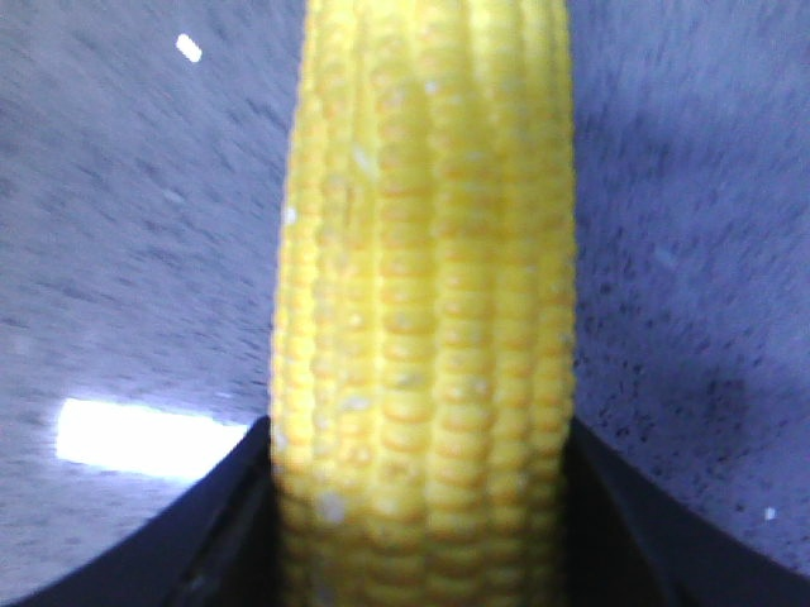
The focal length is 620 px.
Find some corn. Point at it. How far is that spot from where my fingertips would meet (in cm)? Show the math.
Where the fingertips would meet: at (417, 459), depth ≈ 11.7 cm
Corn: at (423, 386), depth ≈ 8.0 cm
Forward = object depth - fingertip depth = 8.0 - 11.7 = -3.7 cm
Right of the fingertips ≈ 0.0 cm
Down from the fingertips ≈ -1.9 cm
Distance = sqrt(forward^2 + right^2 + down^2) = sqrt((-3.7)^2 + 0.0^2 + (-1.9)^2) = 4.2 cm
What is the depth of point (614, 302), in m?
0.19
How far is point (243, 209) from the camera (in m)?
0.20
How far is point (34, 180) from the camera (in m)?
0.20
